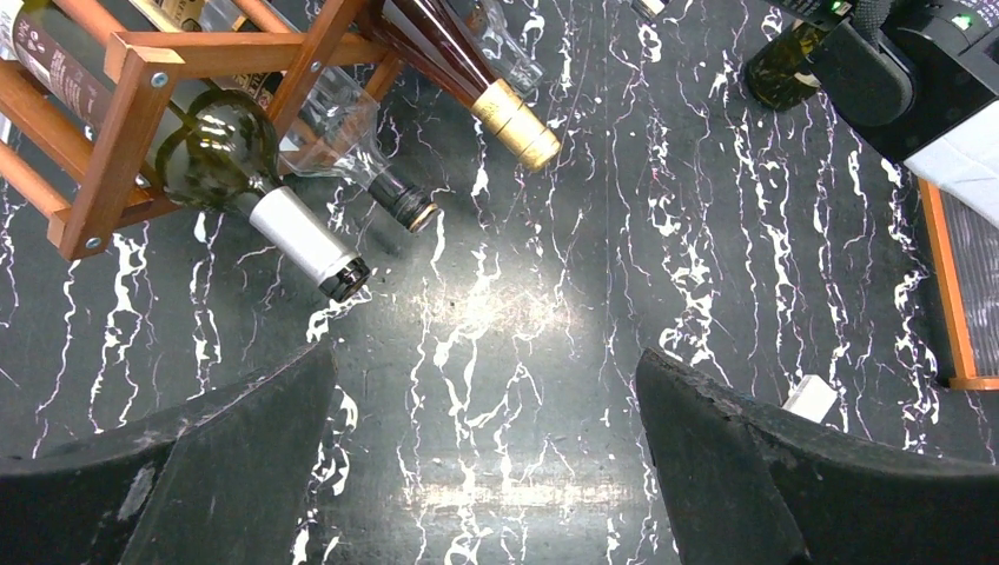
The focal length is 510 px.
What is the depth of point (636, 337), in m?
0.48
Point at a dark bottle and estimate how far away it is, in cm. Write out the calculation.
Pixel: (781, 85)
Edge pixels: (770, 42), (816, 93)
Size in pixels = √((816 - 770)² + (93 - 42)²) = 69 px
Real size ≈ 7.1 cm
Distance from the camera = focal length × real size / size in pixels = 510 × 7.1 / 69 = 52.5 cm
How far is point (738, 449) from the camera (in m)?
0.09
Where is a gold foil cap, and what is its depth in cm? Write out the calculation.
Pixel: (508, 118)
Edge pixels: (485, 92), (548, 160)
Size in pixels = √((548 - 485)² + (160 - 92)²) = 93 px
Real size ≈ 6.1 cm
Distance from the camera = focal length × real size / size in pixels = 510 × 6.1 / 93 = 33.5 cm
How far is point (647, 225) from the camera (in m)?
0.50
